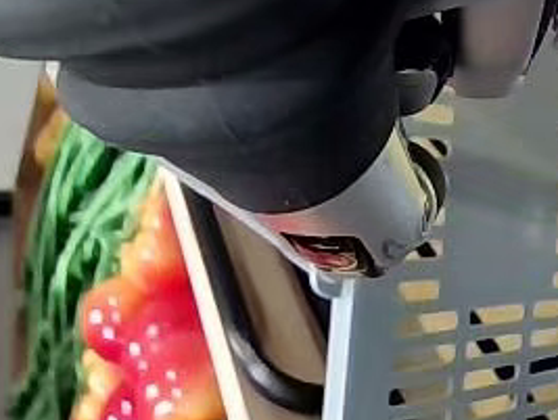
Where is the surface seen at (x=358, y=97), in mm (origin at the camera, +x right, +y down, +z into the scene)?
(10, -14, 76)

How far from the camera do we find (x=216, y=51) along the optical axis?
2.57 inches

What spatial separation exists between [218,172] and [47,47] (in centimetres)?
2.7

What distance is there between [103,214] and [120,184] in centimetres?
3.3

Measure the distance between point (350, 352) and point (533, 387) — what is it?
0.11 m

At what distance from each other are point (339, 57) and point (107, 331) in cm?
45.1

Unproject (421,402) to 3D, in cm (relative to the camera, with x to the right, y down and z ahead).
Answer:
(5.9, 7.9, 25.9)

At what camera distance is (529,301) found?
28.3 centimetres

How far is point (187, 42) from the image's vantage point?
63mm

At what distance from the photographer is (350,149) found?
83 millimetres

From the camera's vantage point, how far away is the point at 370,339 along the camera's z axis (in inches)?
9.63

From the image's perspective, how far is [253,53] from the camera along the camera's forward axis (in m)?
0.07

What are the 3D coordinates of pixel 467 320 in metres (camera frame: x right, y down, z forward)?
(0.081, 0.048, 0.268)

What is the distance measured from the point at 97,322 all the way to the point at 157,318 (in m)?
0.09

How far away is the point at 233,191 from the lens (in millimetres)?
90

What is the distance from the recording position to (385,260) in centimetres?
11.6

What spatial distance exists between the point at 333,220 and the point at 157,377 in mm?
337

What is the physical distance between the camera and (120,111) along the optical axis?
0.08 metres
